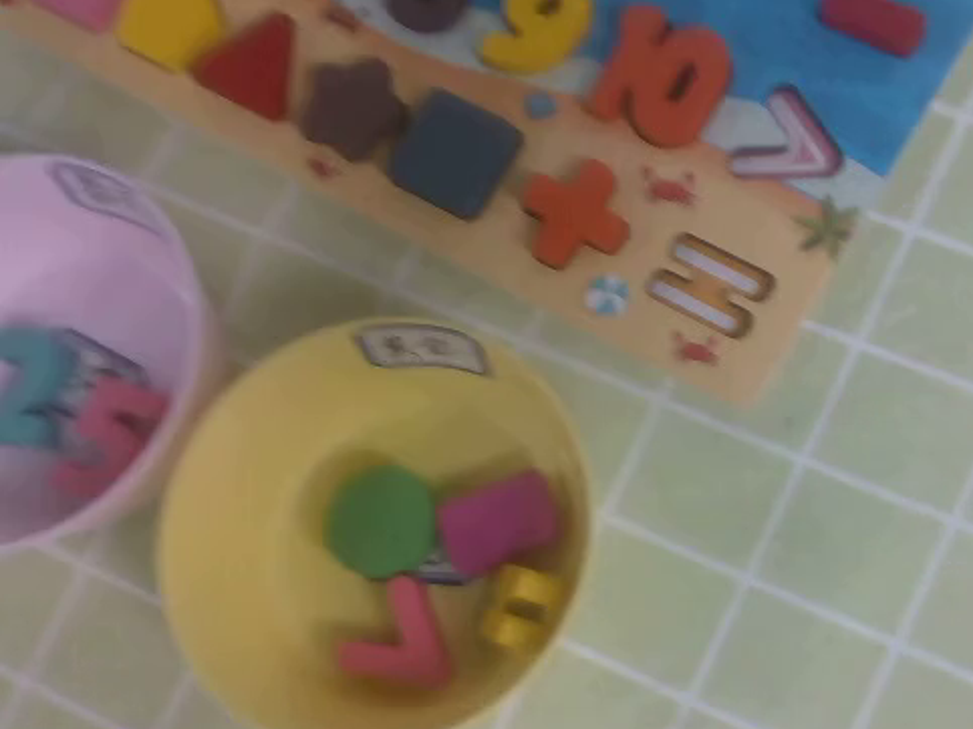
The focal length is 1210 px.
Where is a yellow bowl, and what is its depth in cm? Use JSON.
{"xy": [224, 566], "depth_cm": 36.0}
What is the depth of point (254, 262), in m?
0.407
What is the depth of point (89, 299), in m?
0.406
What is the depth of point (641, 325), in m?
0.389
